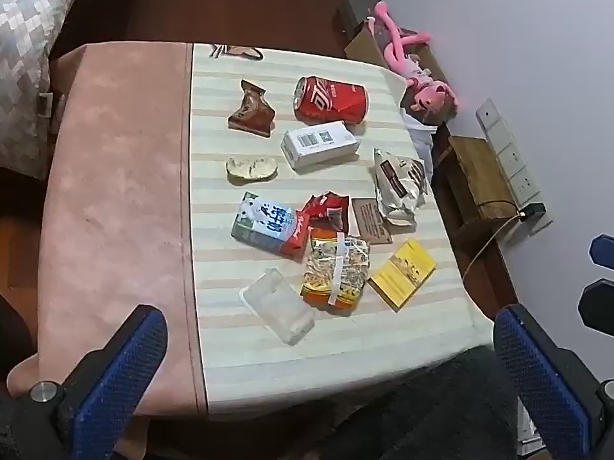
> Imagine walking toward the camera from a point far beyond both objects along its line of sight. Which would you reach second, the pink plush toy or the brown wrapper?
the brown wrapper
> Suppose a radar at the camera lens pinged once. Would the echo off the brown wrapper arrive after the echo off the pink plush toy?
no
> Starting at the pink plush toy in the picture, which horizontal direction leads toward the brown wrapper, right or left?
left
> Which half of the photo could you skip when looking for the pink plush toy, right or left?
left
